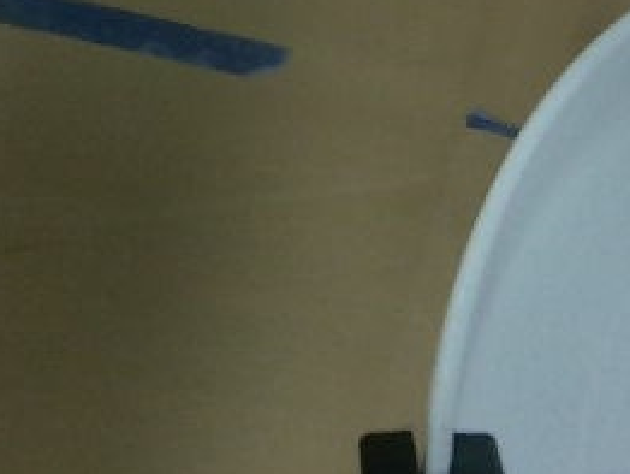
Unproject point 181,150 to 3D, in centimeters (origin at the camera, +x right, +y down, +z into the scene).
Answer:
(-3.5, -2.3, 29.1)

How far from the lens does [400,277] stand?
1.007 feet

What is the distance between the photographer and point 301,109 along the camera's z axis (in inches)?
11.48

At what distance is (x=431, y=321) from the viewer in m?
0.311

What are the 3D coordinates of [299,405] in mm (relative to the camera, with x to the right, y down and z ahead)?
(-4, 46, 313)

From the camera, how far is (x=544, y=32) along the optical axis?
293 millimetres

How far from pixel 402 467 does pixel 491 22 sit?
169 mm

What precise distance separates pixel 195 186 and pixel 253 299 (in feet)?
0.114

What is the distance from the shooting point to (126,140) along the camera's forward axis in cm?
28.9

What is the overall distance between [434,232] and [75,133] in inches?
3.89

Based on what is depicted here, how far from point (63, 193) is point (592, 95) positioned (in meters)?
0.155

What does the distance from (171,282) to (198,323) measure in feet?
0.044

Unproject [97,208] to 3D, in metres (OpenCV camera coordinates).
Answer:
(-0.057, -0.008, 0.293)

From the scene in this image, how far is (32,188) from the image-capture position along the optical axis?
0.951 feet

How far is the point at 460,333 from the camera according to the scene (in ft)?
0.571

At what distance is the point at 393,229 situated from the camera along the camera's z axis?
30.3 cm

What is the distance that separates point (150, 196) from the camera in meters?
0.293

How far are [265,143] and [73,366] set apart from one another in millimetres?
78
